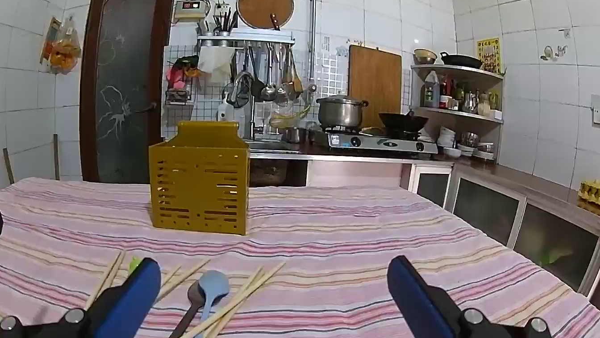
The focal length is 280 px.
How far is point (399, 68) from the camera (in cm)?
175.2
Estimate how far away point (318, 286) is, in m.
0.281
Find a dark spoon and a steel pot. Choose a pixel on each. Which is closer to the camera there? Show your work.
Dark spoon: at (195, 296), depth ≈ 24.7 cm
Steel pot: at (337, 110), depth ≈ 137.9 cm
Comparison: 24.7 < 137.9
Answer: dark spoon
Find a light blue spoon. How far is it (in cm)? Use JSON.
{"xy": [213, 282], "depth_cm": 26.7}
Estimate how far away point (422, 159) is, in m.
1.352
